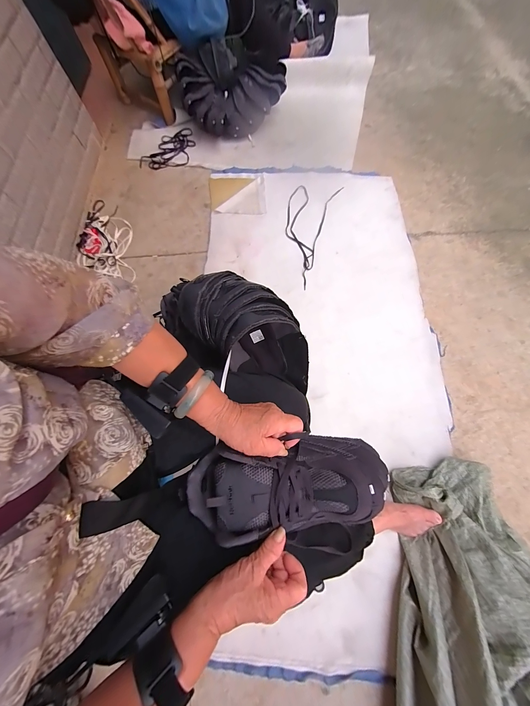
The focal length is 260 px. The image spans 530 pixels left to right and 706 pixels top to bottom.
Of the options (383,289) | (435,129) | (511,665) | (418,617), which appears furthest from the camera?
(435,129)

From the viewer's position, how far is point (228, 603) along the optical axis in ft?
0.87

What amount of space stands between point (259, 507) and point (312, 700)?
2.080 feet

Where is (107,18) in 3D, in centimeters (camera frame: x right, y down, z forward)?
(-58.5, -124.6, 95.3)

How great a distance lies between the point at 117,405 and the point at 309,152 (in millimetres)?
1351

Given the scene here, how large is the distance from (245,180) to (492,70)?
5.028 feet

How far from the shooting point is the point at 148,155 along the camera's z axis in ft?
3.73

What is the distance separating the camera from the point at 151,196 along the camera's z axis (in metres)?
1.07

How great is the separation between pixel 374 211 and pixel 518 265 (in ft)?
1.83

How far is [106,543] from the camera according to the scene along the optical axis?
0.27 metres

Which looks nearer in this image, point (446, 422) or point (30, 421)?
point (30, 421)

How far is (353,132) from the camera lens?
118.9cm

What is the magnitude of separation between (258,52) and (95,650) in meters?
1.90

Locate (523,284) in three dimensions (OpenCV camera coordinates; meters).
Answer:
(0.927, -0.247, 0.918)

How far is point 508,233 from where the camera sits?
3.267 ft

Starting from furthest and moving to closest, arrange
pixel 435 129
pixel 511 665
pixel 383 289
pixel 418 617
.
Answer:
1. pixel 435 129
2. pixel 383 289
3. pixel 418 617
4. pixel 511 665

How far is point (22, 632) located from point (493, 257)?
1.39m

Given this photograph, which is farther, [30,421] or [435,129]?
[435,129]

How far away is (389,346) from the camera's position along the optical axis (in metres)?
0.82

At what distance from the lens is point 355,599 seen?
612 millimetres

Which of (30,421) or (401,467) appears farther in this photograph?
(401,467)

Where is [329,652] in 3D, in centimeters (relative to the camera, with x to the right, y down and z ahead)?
(14.7, 68.7, 58.7)

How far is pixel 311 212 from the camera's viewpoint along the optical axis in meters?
1.02
